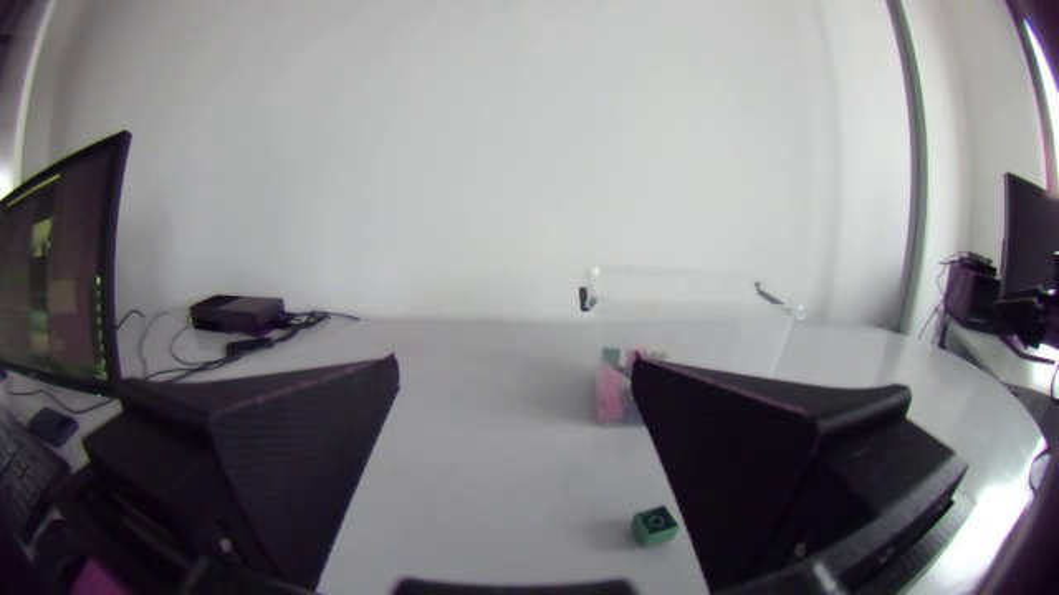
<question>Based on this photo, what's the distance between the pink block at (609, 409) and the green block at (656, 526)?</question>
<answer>19.1 cm</answer>
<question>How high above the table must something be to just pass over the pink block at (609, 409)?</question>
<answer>8.1 cm</answer>
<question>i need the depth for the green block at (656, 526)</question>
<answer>25.3 cm</answer>
